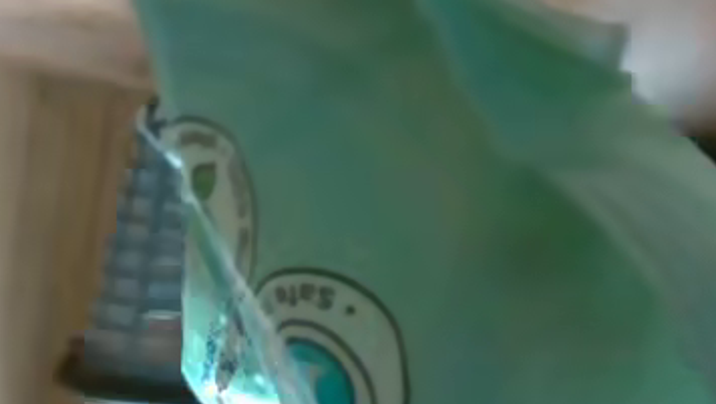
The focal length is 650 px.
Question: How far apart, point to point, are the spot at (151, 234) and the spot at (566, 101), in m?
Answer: That's roughly 0.502 metres.

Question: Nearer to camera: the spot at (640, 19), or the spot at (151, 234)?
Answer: The spot at (640, 19) is closer.

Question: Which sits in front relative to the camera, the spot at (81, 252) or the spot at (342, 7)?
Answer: The spot at (342, 7) is closer.

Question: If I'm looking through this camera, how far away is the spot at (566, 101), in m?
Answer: It's about 0.071 metres away.

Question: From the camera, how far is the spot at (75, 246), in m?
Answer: 1.016 metres or so.

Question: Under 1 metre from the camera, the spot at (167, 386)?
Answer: yep

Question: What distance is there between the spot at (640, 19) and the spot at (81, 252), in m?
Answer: My estimate is 0.963 metres.

